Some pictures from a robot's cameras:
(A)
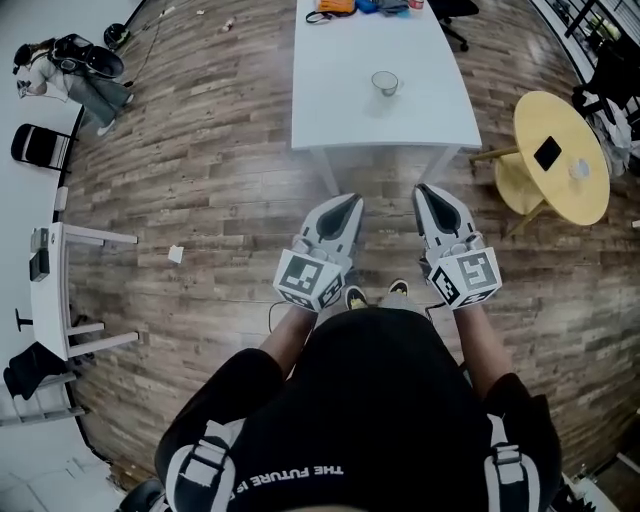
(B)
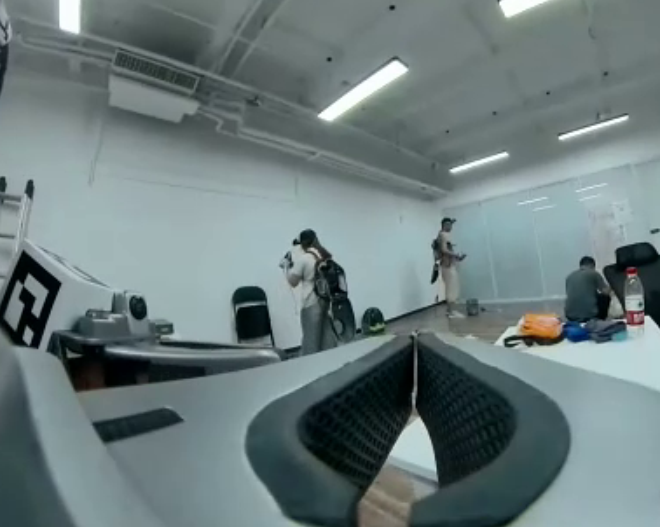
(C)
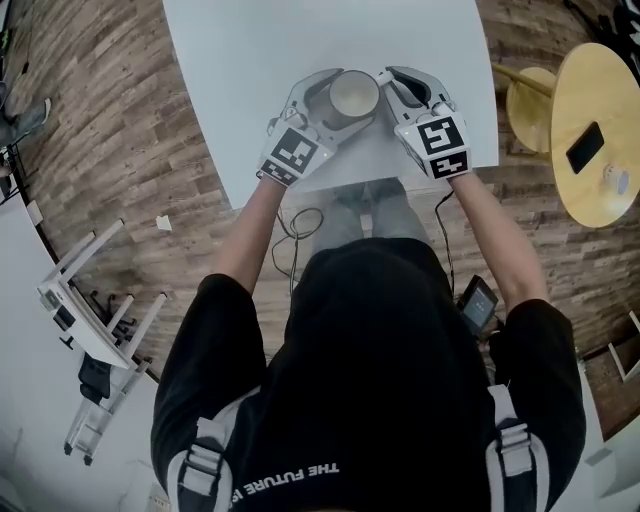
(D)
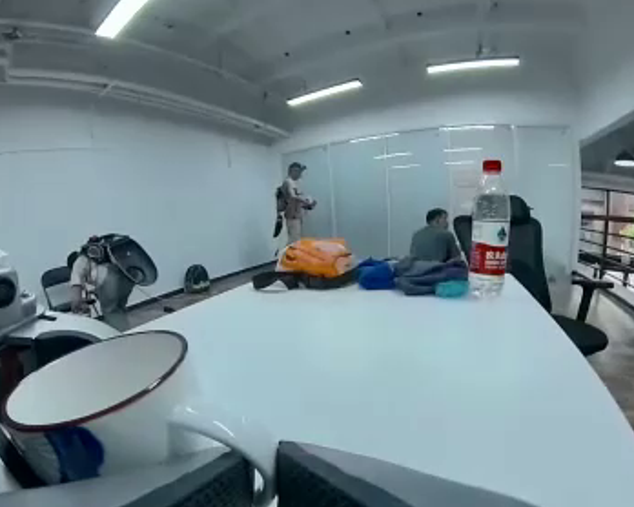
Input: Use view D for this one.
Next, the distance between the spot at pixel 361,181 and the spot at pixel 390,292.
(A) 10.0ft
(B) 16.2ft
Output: (B) 16.2ft
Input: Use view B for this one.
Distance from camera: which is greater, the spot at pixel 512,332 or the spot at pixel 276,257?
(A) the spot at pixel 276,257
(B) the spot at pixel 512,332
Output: (A) the spot at pixel 276,257
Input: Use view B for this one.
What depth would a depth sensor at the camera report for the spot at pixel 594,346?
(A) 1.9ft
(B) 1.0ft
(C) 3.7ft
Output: (A) 1.9ft
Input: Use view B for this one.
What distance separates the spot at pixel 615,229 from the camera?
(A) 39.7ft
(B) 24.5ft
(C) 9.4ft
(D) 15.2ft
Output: (C) 9.4ft
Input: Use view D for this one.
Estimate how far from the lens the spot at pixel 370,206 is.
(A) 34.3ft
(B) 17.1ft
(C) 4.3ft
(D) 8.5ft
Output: (B) 17.1ft
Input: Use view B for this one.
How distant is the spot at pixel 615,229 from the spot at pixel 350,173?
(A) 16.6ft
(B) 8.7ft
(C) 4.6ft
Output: (A) 16.6ft
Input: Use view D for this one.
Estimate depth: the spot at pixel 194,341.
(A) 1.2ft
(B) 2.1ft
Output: (A) 1.2ft
